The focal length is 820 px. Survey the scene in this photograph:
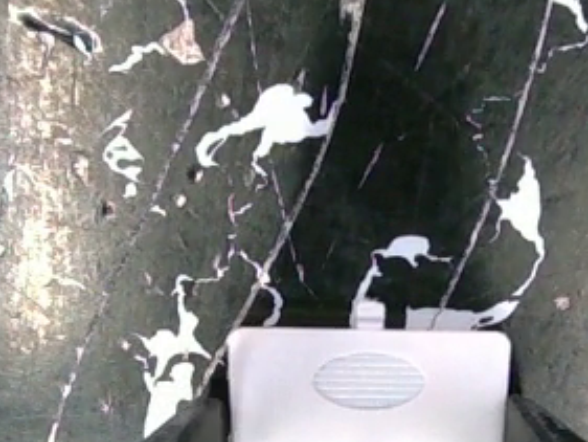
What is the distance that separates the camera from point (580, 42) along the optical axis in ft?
0.404

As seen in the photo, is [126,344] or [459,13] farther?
[126,344]

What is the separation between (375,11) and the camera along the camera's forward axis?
12.5cm

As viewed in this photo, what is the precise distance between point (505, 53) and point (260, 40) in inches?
1.46

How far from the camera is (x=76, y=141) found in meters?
0.137

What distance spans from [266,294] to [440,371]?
0.033 meters

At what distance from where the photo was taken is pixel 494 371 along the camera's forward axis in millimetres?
138

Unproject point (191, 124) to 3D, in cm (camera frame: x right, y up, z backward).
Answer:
(-1.6, 1.5, -13.4)

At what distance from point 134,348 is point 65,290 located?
1.6 centimetres

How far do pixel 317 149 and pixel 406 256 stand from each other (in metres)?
0.023

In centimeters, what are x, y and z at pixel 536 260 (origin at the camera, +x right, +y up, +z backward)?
(4.1, -0.7, -13.5)

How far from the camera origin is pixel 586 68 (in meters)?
0.124

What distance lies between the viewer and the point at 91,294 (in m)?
0.146

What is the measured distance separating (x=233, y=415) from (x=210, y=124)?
5.1 cm

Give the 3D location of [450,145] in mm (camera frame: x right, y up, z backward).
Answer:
(25, 12, -131)

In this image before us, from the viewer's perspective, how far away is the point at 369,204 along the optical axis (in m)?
0.135

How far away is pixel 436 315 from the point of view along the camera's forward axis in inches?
5.53

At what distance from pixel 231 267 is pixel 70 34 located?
44 mm

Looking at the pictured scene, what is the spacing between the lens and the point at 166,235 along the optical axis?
0.140m
